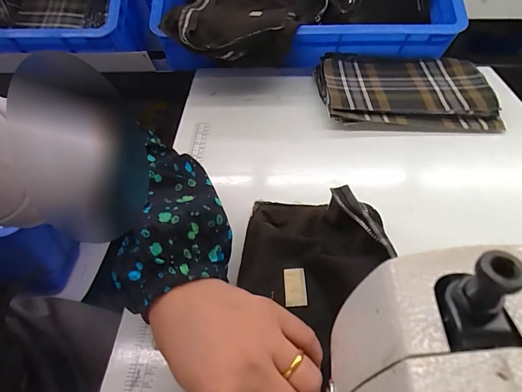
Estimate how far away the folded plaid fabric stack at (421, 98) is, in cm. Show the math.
Endpoints: (318, 91), (497, 98)
True span ≈ 28.9 cm
Apparent span = √((497 − 318)² + (98 − 91)²) = 179 px
Focal length ≈ 340 px
Distance from the camera = focal length × true span ÷ apparent span = 340 × 28.9 ÷ 179 = 54.9 cm
